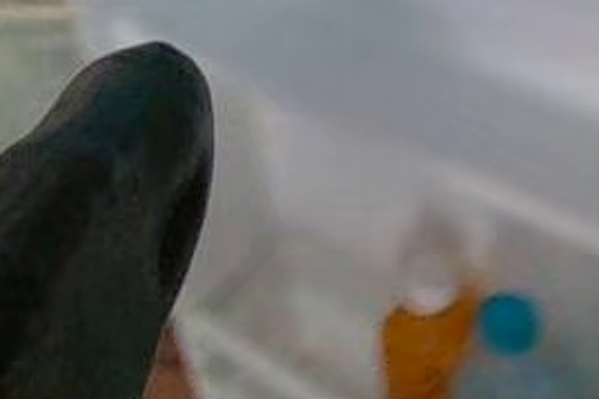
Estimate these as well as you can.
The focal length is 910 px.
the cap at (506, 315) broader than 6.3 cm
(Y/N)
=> N.
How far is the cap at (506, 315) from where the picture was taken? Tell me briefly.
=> About 45.6 cm.
